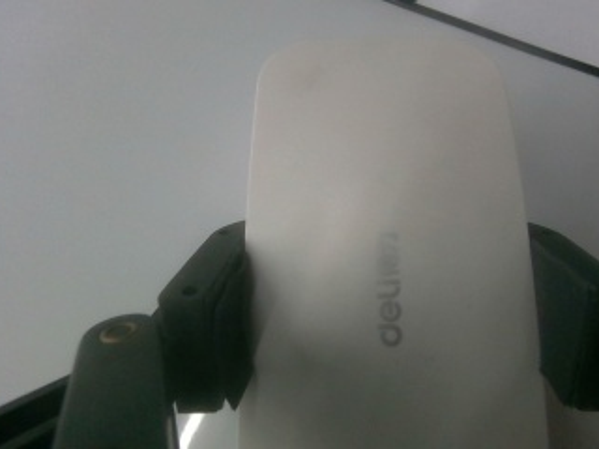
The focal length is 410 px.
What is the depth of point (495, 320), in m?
0.084
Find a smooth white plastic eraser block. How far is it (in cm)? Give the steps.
Pixel: (395, 335)
Edge pixels: (248, 244), (526, 244)
Apparent size = 526 - 248 = 278 px
Actual size ≈ 6.1 cm
Depth = focal length · actual size / apparent size = 410 · 6.1 / 278 = 9.0 cm
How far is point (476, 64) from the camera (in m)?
0.101
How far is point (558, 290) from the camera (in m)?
0.078
